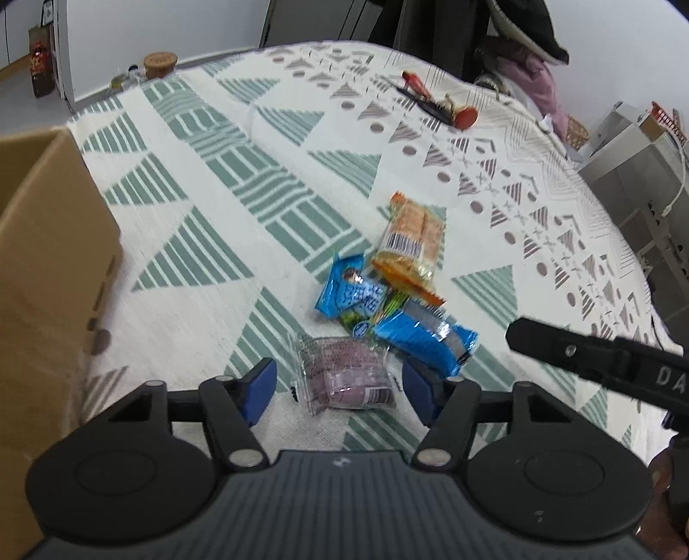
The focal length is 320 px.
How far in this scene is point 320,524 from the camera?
42mm

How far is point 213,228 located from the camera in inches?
7.96

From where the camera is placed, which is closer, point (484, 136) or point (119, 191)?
point (119, 191)

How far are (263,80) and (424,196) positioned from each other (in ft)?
0.758

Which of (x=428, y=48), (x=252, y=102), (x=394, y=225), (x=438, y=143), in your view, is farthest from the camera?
(x=428, y=48)

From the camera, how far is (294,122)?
0.283 m

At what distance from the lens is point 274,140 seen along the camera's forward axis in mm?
262

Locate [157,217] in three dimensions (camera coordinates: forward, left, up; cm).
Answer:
(19.3, 12.6, 4.8)

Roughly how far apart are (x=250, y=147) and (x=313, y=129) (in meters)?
0.069

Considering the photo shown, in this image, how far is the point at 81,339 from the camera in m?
0.114

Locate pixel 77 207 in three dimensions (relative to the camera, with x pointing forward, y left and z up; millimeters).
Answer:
(103, 116, 35)

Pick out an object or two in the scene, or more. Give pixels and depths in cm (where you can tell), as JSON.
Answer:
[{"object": "purple snack", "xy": [346, 375], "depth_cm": 15.2}, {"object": "brown cardboard box", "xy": [47, 267]}, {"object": "long orange cracker pack", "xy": [408, 241], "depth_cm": 19.3}]

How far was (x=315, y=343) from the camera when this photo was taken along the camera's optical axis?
0.545 feet

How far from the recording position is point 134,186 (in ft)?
0.653

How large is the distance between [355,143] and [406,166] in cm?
5.4

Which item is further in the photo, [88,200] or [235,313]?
[235,313]

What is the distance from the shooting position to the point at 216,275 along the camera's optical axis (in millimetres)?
185

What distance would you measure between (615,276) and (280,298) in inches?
17.91
